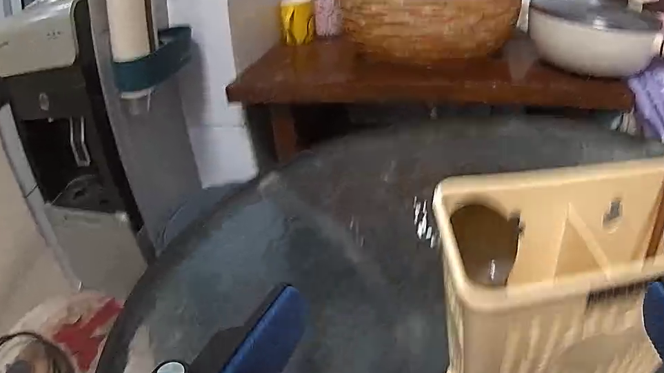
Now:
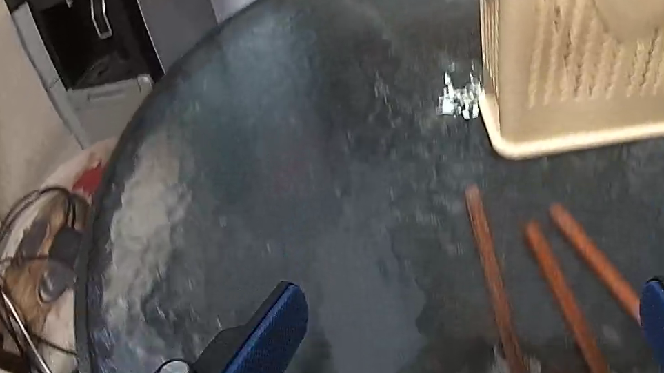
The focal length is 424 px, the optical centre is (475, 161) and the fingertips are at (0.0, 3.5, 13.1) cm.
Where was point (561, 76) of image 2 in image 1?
out of view
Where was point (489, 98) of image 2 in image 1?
out of view
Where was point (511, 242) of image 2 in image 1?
out of view
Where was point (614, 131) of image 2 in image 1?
out of view
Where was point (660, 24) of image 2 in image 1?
[619, 352]
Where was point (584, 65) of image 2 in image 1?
out of view
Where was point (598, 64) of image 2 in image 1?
out of view
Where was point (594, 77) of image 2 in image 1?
out of view
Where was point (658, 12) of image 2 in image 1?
[618, 349]
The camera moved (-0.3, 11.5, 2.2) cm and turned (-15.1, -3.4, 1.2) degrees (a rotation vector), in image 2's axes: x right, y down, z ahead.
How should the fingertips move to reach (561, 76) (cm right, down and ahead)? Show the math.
Same point in image 1: out of view, so can't triangulate
Estimated depth ≈ 20.7 cm
Right of the camera = (x − centre x) × depth / focal length = (561 − 475) × 20.7 / 424 = 4.2 cm
Down from the camera = (y − centre y) × depth / focal length = (76 − 161) × 20.7 / 424 = -4.1 cm
From the fingertips = (right, down, depth) − fingertips = (4.2, -4.1, 20.7) − (0.0, 3.5, 13.1) = (4.2, -7.6, 7.6) cm
Between the fingers? no
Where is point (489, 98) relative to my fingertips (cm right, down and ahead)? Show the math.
Same point in image 1: out of view, so can't triangulate
Estimated depth ≈ 25.9 cm
Right of the camera = (x − centre x) × depth / focal length = (489 − 475) × 25.9 / 424 = 0.9 cm
Down from the camera = (y − centre y) × depth / focal length = (98 − 161) × 25.9 / 424 = -3.8 cm
From the fingertips = (right, down, depth) − fingertips = (0.9, -3.8, 25.9) − (0.0, 3.5, 13.1) = (0.9, -7.3, 12.8) cm
Between the fingers? no
